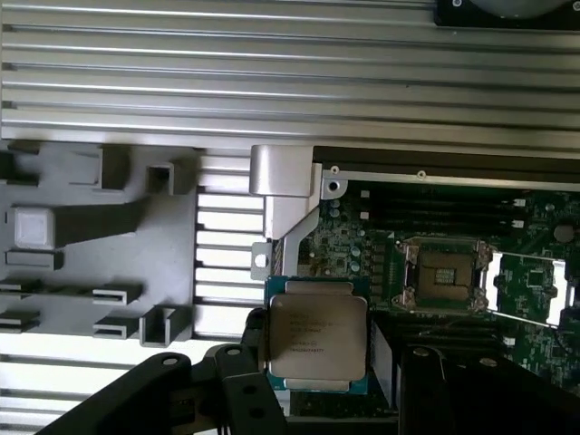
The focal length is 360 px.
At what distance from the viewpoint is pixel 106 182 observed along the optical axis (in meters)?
0.339

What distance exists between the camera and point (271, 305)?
0.149 m

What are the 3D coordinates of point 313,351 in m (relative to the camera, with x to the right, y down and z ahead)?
(0.010, 0.053, 0.146)

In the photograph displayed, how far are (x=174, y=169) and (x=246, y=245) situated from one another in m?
0.106

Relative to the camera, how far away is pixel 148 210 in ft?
1.217

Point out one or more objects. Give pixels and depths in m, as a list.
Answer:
- cpu [317, 338]: 0.146 m
- case [271, 172]: 0.205 m

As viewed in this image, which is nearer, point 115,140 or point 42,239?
point 42,239

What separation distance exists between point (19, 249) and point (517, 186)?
17.82 inches

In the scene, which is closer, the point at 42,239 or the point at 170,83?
the point at 42,239

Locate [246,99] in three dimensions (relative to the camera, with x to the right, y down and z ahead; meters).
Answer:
(-0.045, -0.127, 0.370)

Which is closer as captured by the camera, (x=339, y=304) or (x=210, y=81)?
(x=339, y=304)

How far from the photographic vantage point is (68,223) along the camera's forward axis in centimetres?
25.1

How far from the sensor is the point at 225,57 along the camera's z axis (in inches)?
14.46

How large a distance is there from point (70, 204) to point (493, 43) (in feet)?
1.550

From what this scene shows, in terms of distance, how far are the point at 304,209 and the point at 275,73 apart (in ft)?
0.719

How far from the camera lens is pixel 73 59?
0.370 metres

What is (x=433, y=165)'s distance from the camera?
0.667 feet

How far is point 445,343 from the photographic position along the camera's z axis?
35.8 cm
